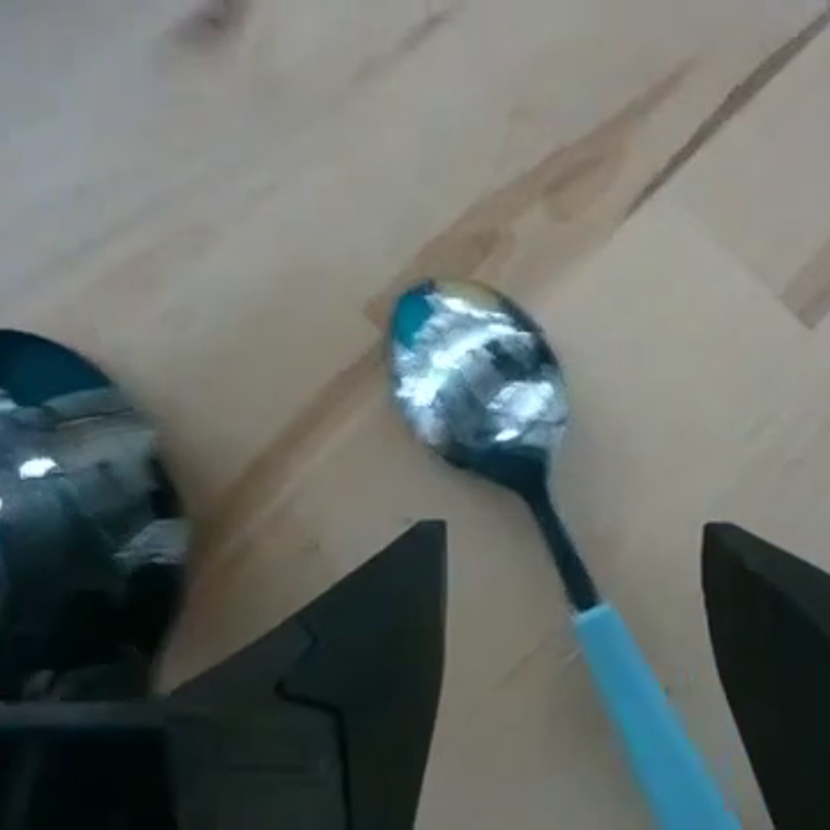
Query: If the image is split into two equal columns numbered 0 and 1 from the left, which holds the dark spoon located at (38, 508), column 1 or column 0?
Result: column 0
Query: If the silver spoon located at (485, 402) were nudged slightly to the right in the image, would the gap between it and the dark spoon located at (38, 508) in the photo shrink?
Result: no
